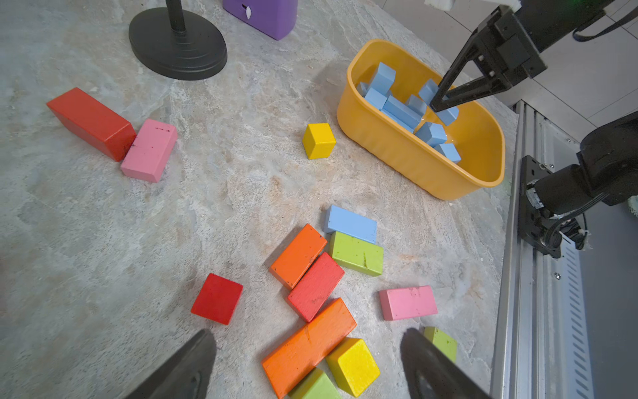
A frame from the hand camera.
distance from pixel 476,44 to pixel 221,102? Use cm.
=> 29.8 cm.
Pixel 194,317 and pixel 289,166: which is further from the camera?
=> Pixel 289,166.
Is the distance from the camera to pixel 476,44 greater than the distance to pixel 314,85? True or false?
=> False.
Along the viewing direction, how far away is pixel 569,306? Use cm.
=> 31.4 cm.
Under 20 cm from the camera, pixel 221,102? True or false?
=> False.
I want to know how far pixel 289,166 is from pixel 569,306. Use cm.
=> 43.1 cm.
